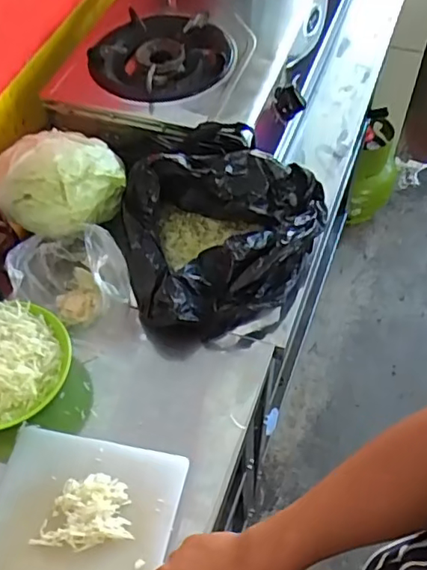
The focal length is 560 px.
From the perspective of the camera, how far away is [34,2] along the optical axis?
0.949m

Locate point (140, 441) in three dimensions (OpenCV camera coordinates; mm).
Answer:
(-86, 188, 639)

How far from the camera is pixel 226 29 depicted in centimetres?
93.3

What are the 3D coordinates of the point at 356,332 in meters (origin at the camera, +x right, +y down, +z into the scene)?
(0.413, 0.146, 1.593)

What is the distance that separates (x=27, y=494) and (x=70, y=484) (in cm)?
4.9

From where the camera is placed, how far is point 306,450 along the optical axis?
1.404m

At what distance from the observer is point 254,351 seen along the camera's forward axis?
723mm

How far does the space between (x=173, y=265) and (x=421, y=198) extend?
1.360m

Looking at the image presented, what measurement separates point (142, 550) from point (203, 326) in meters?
0.285

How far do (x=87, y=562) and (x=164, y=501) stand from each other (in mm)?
102

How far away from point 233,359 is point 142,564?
276mm

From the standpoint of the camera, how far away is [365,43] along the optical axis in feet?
3.941

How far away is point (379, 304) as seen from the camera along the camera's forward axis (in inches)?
64.94

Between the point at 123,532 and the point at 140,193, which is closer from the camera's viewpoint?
the point at 123,532

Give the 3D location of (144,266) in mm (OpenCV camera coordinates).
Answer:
(-88, -18, 729)

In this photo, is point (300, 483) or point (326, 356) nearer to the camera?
point (300, 483)

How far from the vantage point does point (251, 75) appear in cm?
87.5

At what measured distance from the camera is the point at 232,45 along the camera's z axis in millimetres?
944

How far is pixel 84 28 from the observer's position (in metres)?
1.045

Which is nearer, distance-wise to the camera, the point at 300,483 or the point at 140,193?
the point at 140,193

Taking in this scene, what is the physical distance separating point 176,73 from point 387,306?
101.8cm

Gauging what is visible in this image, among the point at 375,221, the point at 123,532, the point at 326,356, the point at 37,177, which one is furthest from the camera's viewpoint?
the point at 375,221

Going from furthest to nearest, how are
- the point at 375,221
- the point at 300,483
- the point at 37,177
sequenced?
1. the point at 375,221
2. the point at 300,483
3. the point at 37,177
